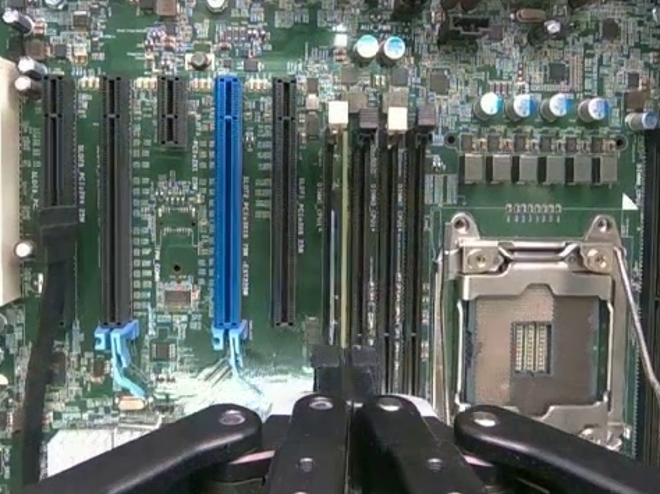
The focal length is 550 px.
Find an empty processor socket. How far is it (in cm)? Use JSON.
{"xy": [533, 336], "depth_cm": 20.9}
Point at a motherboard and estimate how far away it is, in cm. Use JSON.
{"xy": [183, 259], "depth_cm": 20.4}
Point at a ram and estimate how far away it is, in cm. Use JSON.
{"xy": [344, 226], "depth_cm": 20.3}
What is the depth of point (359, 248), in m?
0.205
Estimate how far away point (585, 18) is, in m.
0.209
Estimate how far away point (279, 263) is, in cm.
20.3
